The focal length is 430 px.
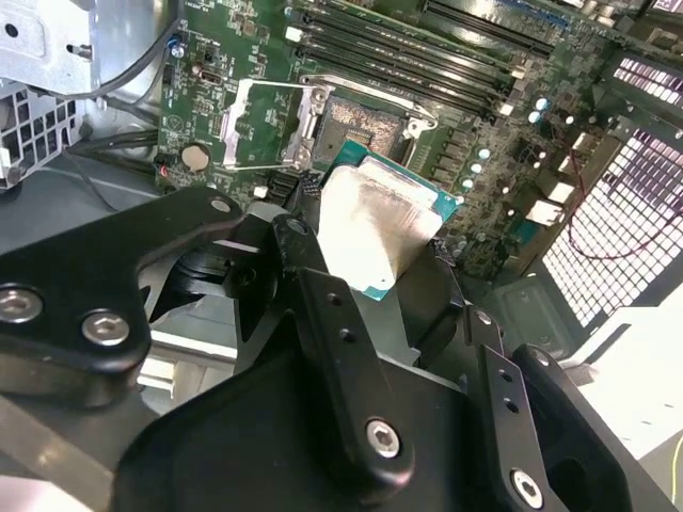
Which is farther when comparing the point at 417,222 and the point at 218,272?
the point at 417,222

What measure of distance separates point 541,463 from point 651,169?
0.249 meters

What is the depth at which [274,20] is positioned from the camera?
0.887 feet

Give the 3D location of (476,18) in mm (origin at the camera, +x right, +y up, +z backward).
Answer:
(85, 147, -261)

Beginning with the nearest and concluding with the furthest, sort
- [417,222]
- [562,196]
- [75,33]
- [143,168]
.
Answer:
[417,222]
[75,33]
[562,196]
[143,168]

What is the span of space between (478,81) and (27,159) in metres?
0.302

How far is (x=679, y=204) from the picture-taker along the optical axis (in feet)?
0.740

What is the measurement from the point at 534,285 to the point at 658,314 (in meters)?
0.099

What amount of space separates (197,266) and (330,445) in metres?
0.058

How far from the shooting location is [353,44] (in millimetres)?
274

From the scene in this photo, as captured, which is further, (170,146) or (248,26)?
(170,146)

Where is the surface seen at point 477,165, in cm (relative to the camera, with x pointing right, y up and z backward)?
(10.3, 6.6, -31.7)

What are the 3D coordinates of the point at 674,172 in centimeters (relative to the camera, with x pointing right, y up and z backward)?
(18.8, 4.6, -23.4)

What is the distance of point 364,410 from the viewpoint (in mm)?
64

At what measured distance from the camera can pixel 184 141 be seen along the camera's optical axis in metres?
0.319

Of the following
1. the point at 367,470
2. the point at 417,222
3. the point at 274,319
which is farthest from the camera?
the point at 417,222

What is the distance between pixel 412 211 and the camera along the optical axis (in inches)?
5.59

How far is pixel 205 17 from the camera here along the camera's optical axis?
0.270 m

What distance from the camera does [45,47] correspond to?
0.678ft

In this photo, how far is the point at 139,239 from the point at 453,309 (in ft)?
0.272

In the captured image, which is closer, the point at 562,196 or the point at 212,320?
the point at 212,320

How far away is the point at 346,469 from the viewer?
58mm

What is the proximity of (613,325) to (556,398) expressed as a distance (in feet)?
0.569
